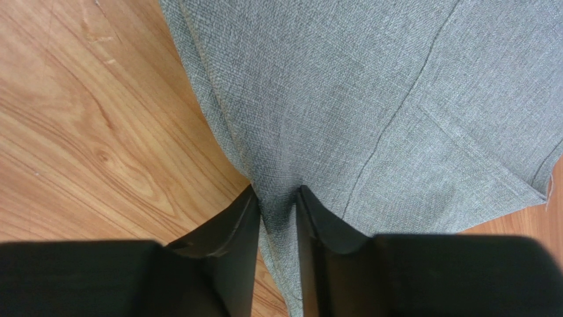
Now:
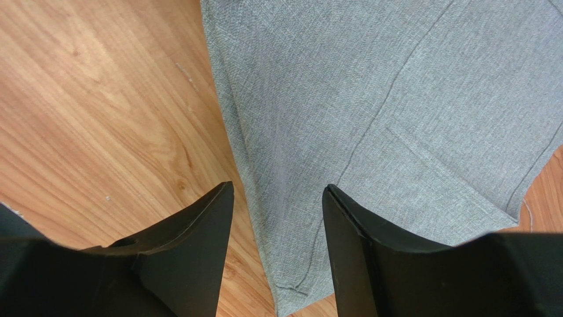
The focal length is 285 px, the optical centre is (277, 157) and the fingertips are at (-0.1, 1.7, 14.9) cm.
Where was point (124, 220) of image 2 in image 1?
[22, 210]
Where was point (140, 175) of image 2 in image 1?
[31, 144]
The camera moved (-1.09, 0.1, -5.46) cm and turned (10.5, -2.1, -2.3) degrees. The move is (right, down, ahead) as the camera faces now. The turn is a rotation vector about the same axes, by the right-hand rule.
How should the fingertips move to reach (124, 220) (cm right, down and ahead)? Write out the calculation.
Same point in image 1: (22, 210)
Lens distortion: small
With the camera's turn undone = (22, 210) rotated by (-10.5, 2.1, 2.3) degrees = (26, 253)
Disparity in x = 26 - 124 = -98 px
Pixels from centre = 26 - 277 = -251 px
Depth = (focal length · move right - pixels from centre · move ahead) / disparity = (285 · (-1.09) - (-251) · (-5.46)) / (-98) = (-310.65 - 1370.46) / (-98) = -1681.11 / (-98) = 17.2 cm
Right of the camera = (x - centre x) · depth / focal length = (124 - 277) · 17.2 / 285 = -9.2 cm
Down from the camera = (y - centre y) · depth / focal length = (220 - 157) · 17.2 / 285 = 3.8 cm
Offset = (right, down, depth) - fingertips = (-9.2, 3.8, 17.2) - (-0.1, 1.7, 14.9) = (-9.1, 2.1, 2.3) cm
Would closing now pinch that exact spot? no
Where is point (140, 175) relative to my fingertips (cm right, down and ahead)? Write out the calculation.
Same point in image 1: (31, 144)
Lens distortion: small
With the camera's turn undone = (31, 144) rotated by (-10.5, 2.1, 2.3) degrees = (47, 187)
Disparity in x = 47 - 140 = -93 px
Pixels from centre = 47 - 277 = -230 px
Depth = (focal length · move right - pixels from centre · move ahead) / disparity = (285 · (-1.09) - (-230) · (-5.46)) / (-93) = (-310.65 - 1255.8) / (-93) = -1566.45 / (-93) = 16.8 cm
Right of the camera = (x - centre x) · depth / focal length = (140 - 277) · 16.8 / 285 = -8.1 cm
Down from the camera = (y - centre y) · depth / focal length = (175 - 157) · 16.8 / 285 = 1.1 cm
Offset = (right, down, depth) - fingertips = (-8.1, 1.1, 16.8) - (-0.1, 1.7, 14.9) = (-8.0, -0.6, 1.9) cm
Would closing now pinch that exact spot? no
